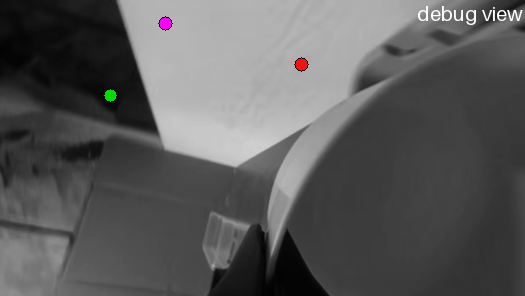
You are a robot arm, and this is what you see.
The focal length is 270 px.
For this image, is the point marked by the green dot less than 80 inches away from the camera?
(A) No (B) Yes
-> B
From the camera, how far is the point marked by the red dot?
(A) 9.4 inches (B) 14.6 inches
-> B
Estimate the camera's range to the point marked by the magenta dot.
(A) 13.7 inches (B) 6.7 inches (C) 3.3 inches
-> A
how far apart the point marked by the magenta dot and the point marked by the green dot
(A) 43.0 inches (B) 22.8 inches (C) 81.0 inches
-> A
